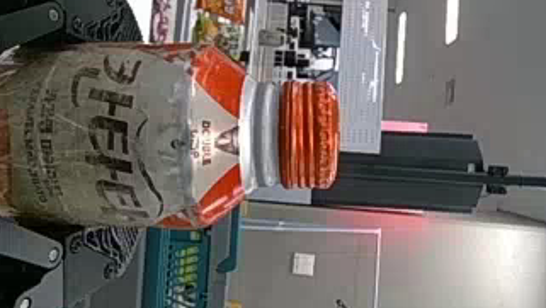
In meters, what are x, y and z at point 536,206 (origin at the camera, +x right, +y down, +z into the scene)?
(1.779, 0.356, 2.454)

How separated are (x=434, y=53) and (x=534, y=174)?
100.14 inches

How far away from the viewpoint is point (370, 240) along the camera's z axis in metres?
2.267

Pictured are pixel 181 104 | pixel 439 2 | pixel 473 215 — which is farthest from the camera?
pixel 439 2

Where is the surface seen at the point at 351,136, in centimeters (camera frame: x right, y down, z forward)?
(33.1, -7.3, 155.0)

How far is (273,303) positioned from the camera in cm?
231.1

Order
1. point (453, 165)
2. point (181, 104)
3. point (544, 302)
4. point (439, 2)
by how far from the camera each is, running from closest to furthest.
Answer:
point (181, 104)
point (453, 165)
point (544, 302)
point (439, 2)

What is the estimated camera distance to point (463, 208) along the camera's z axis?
5.175ft

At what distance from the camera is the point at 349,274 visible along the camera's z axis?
2.272 meters

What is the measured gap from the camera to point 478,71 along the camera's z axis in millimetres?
3411

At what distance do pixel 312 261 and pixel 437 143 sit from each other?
110.3 centimetres

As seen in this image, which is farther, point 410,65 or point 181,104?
point 410,65

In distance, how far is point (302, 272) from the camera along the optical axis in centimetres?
229.6

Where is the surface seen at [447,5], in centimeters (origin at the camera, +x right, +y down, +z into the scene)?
(207.5, -175.3, 421.5)

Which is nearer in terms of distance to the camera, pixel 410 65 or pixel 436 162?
pixel 436 162

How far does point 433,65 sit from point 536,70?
2.168 meters

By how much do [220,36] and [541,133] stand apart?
226.9cm

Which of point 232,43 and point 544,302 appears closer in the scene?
point 232,43

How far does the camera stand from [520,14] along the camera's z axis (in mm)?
2781

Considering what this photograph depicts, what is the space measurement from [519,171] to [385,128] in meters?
1.400

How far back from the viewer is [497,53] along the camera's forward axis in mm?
3095

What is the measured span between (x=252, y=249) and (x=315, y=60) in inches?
252.65

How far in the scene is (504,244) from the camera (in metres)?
2.172
